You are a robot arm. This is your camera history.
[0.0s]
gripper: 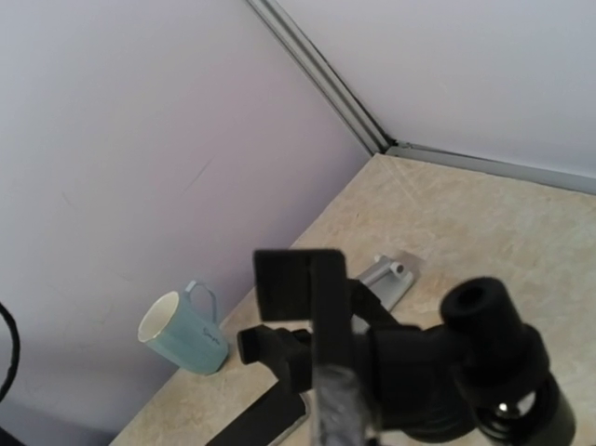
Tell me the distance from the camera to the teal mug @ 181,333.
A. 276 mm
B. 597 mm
B
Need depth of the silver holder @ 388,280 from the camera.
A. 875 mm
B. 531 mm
B
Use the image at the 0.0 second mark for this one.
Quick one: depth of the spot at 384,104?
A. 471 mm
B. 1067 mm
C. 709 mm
C
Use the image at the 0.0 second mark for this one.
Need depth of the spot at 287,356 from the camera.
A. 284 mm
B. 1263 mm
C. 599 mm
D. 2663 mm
A
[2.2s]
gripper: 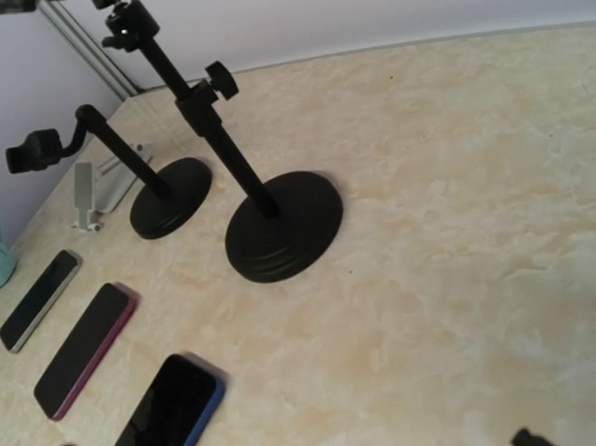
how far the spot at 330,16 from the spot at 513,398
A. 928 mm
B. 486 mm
B
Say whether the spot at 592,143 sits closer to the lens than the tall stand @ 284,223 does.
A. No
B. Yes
B
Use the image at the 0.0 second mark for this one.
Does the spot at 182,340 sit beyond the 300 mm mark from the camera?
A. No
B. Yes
B
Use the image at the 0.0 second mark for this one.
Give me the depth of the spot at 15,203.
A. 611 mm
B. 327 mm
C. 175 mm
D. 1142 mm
A
